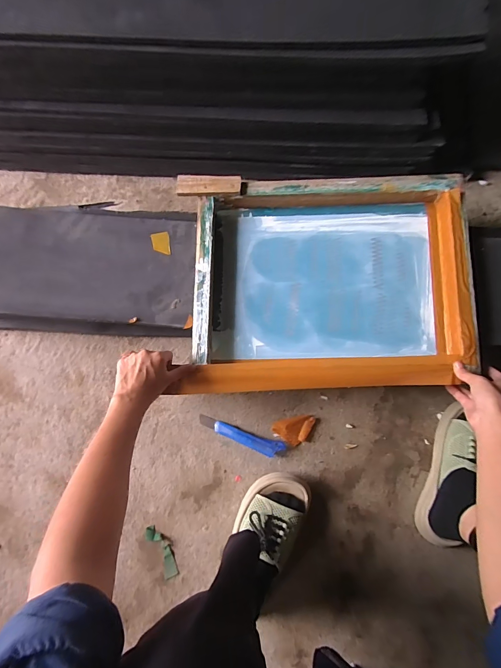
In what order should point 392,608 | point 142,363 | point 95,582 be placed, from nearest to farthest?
point 95,582, point 142,363, point 392,608

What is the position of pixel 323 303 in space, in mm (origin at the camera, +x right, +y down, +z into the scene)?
(124, -48, 565)

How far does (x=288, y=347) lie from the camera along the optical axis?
0.56 meters

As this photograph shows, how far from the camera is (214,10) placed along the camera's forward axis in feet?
1.67

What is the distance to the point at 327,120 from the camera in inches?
22.98

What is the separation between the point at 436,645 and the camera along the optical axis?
0.49m

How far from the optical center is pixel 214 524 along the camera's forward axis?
1.800 feet

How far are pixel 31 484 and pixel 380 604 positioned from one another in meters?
0.65

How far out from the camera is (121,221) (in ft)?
2.04

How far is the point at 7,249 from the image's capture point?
1.922 feet

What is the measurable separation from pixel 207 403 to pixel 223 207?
36.1 centimetres

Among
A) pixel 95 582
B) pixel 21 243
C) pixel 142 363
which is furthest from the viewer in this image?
pixel 21 243

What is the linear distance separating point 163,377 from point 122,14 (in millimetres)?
538

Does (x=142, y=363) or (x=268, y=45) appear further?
(x=268, y=45)

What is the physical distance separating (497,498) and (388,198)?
47.2 cm

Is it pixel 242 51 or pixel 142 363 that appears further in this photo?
pixel 242 51

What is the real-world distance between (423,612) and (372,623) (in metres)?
0.09

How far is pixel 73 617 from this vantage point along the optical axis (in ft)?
0.60

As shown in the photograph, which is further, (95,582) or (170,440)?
(170,440)

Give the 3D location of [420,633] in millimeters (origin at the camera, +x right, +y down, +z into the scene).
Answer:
(282, 501, 501)

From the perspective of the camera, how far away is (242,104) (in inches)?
22.15

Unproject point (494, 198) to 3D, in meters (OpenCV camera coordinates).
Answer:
(0.478, -0.262, 0.673)

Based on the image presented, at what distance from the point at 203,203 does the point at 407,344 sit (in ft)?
1.38
